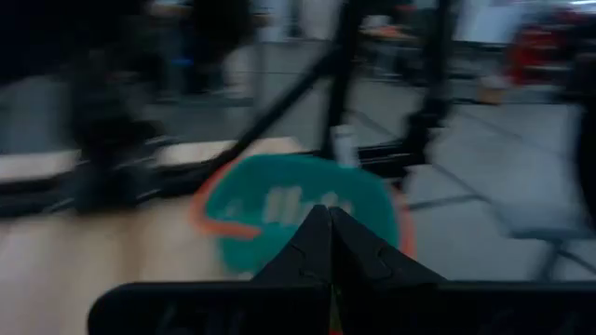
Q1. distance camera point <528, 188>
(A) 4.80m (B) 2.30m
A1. B

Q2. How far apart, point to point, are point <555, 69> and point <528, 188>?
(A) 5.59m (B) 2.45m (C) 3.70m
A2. B

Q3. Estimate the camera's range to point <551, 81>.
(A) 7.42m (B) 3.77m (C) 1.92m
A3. B

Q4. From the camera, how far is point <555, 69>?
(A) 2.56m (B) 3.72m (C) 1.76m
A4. B

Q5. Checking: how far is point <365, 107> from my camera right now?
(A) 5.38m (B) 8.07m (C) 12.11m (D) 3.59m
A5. D

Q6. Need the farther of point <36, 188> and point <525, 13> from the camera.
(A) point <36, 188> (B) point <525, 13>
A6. B

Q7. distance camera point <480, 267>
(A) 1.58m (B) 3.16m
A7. A

